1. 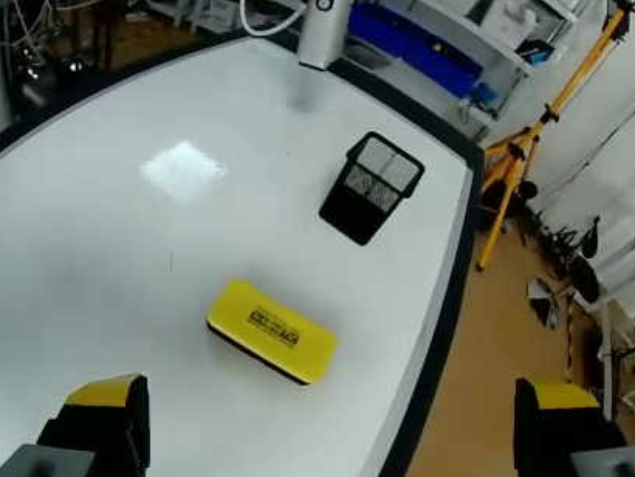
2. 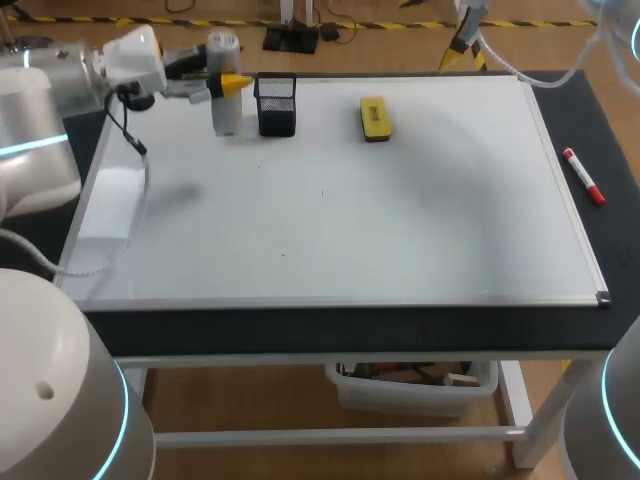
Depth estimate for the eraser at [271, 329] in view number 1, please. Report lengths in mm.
268 millimetres
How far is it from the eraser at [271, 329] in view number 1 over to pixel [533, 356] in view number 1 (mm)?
1816 millimetres
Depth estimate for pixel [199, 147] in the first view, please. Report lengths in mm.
397 millimetres
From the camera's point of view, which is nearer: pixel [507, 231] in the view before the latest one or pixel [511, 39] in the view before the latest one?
pixel [511, 39] in the view before the latest one
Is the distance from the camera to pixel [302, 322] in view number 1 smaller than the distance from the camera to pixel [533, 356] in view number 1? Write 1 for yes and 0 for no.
1
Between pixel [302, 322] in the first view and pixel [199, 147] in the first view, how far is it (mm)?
266 millimetres
